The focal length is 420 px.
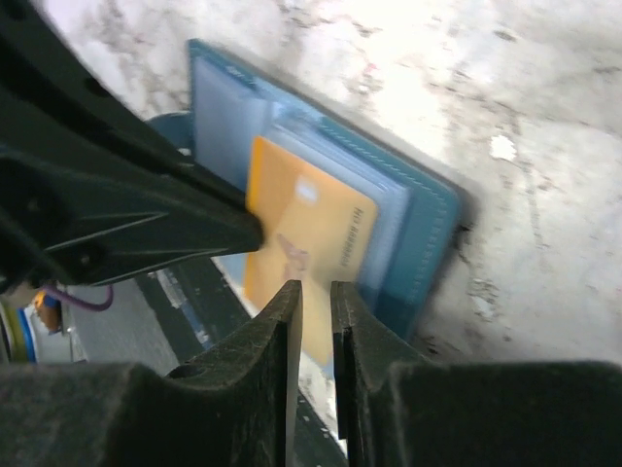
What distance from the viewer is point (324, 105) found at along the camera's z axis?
156 mm

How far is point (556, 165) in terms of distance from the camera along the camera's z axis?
0.10 metres

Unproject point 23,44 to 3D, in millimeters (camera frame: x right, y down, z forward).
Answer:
(-97, -64, 147)

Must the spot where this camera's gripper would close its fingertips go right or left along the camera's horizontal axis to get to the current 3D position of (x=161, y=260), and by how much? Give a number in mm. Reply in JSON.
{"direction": "left", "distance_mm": 63}

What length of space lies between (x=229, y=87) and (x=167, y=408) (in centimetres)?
16.6

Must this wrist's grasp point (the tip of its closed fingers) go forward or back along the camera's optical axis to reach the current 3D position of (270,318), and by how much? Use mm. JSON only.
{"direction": "back", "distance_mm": 45}

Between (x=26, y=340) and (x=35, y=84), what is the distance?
2188mm

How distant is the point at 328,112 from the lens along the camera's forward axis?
15.4cm

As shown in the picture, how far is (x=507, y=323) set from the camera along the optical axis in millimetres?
114

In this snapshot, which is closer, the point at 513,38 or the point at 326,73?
the point at 513,38

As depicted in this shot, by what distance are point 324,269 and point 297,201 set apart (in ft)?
0.09

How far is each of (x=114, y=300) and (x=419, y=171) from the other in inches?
17.06

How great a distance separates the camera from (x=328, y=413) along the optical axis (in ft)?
0.64

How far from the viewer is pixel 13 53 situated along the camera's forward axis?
0.14 metres

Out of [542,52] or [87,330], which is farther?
[87,330]

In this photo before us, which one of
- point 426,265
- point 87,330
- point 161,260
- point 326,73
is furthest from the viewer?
point 87,330

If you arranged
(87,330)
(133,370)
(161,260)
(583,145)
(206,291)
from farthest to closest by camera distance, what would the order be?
(87,330), (206,291), (161,260), (583,145), (133,370)

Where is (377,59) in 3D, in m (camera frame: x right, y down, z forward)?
(0.021, -0.055, 0.132)

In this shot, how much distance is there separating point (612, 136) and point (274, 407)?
90 mm

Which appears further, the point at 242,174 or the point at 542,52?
the point at 242,174

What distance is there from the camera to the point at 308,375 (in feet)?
0.66

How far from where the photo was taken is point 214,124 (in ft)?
0.66

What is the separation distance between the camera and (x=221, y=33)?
0.20 m

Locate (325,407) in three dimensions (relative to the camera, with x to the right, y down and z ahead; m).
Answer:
(0.007, 0.081, 0.195)

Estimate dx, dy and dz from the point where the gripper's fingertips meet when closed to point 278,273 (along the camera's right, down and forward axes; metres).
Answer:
(-0.016, -0.003, 0.024)

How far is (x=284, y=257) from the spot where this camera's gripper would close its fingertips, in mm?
24

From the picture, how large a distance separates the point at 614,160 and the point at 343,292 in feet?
0.25
